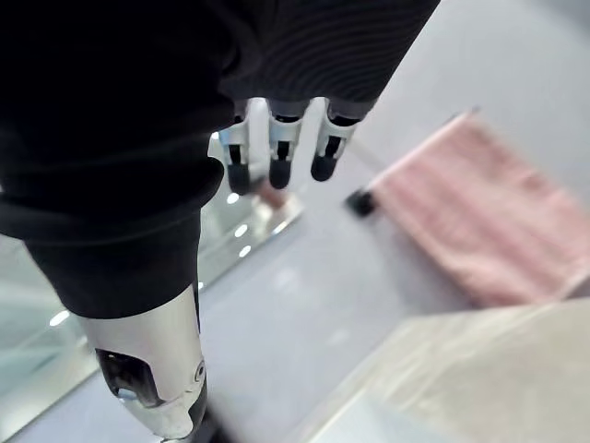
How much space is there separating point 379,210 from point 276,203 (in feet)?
0.710

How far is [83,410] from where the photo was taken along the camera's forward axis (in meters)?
0.502

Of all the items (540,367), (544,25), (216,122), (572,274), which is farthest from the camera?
(544,25)

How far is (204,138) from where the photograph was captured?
0.064 m

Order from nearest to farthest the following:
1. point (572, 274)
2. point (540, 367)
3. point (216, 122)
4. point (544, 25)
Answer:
point (216, 122), point (540, 367), point (572, 274), point (544, 25)

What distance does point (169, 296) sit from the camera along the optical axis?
73mm

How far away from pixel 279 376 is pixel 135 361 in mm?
479

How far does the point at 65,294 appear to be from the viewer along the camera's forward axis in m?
0.067

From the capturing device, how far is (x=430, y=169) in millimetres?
535

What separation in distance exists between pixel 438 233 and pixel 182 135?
0.538 m

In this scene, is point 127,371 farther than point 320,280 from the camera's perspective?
No

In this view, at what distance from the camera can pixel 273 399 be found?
491 mm

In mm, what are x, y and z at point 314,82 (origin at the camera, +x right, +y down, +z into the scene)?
(6, -32, 61)

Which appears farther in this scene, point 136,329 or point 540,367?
point 540,367

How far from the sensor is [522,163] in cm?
53.4

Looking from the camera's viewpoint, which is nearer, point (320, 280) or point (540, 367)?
point (540, 367)

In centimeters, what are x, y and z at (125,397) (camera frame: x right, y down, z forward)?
(-4.9, 5.0, 8.3)

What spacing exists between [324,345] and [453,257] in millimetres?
279

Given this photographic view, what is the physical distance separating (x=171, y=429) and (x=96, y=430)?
57.5 cm

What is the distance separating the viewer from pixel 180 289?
0.244ft

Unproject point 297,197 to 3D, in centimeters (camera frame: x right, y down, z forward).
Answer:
(2.0, -7.2, 59.5)

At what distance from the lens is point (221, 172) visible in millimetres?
68

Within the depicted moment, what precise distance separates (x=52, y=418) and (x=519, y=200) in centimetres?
93.8
